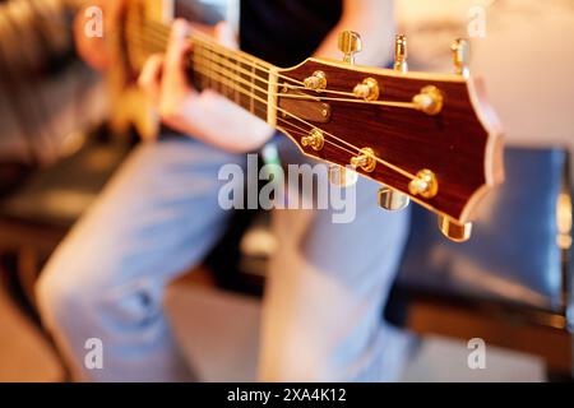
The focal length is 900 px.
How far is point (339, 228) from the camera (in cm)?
93.3
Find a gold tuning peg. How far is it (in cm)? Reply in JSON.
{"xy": [401, 54], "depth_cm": 67.4}
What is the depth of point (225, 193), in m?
1.08
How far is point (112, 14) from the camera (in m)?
1.10
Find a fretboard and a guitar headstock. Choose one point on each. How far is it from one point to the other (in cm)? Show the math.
Fretboard: at (213, 66), depth ≈ 86.4 cm
Guitar headstock: at (397, 129), depth ≈ 67.3 cm
Offset in the image plane ≈ 17.0 cm
Depth offset = 86.4 - 67.3 = 19.1 cm
Straight-line distance = sqrt(offset in the image plane^2 + depth offset^2) = sqrt(17.0^2 + 19.1^2) = 25.6 cm
